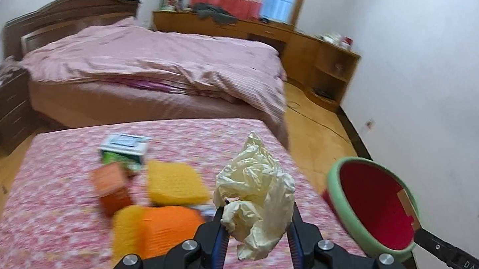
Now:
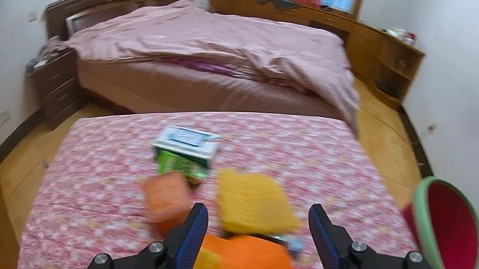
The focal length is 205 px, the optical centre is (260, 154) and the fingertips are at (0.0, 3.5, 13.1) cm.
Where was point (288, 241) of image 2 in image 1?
[201, 209]
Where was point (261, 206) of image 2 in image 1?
[179, 185]
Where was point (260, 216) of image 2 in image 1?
[178, 191]
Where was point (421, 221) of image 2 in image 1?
[335, 192]
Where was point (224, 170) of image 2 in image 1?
[152, 162]
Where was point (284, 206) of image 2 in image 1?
[199, 185]
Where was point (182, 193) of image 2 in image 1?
[120, 176]
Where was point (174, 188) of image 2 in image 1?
[114, 173]
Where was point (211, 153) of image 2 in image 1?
[143, 150]
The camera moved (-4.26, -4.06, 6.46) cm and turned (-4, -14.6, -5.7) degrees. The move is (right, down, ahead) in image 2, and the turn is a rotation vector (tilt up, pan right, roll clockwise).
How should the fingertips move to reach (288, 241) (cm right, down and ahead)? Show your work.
In image 1: (201, 209)
Lens distortion: too large to triangulate
Depth by eye ≈ 18.9 cm
Right of the camera ≈ 2.8 cm
Down from the camera ≈ 8.7 cm
From the fingertips = (right, down, depth) − fingertips = (2.8, 8.7, 18.9) − (0.0, 3.5, 13.1) = (2.8, 5.2, 5.8) cm
Between the fingers? no
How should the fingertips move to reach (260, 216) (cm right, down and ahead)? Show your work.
In image 1: (178, 191)
Lens distortion: small
With the camera's turn undone = (178, 191) rotated by (4, 14.6, 5.7) degrees = (232, 169)
Parallax in y = 169 − 216 = -47 px
Pixels from centre = 169 − 154 = 15 px
Depth = (focal length × move down − pixels from centre × move ahead) / parallax = (205 × (-4.06) − 15 × 6.46) / (-47) = (-832.3 − 96.9) / (-47) = -929.2 / (-47) = 19.8 cm
Right of the camera ≈ 0.0 cm
Down from the camera ≈ 6.2 cm
From the fingertips = (right, down, depth) − fingertips = (0.0, 6.2, 19.8) − (0.0, 3.5, 13.1) = (0.0, 2.7, 6.7) cm
Between the fingers? no
